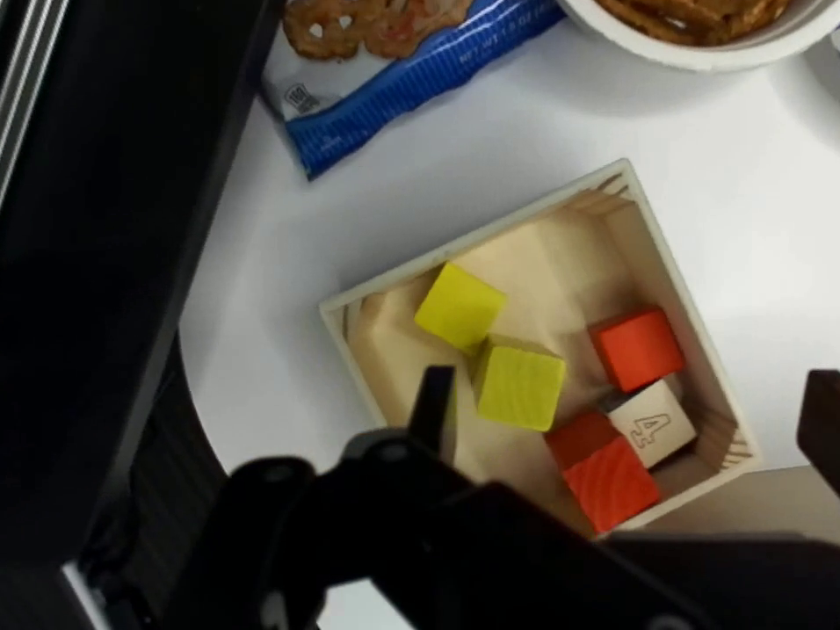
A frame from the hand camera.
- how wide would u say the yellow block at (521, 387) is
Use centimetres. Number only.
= 3.2
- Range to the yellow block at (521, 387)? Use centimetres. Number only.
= 24.5
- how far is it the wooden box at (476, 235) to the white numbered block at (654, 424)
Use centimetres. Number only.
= 11.3
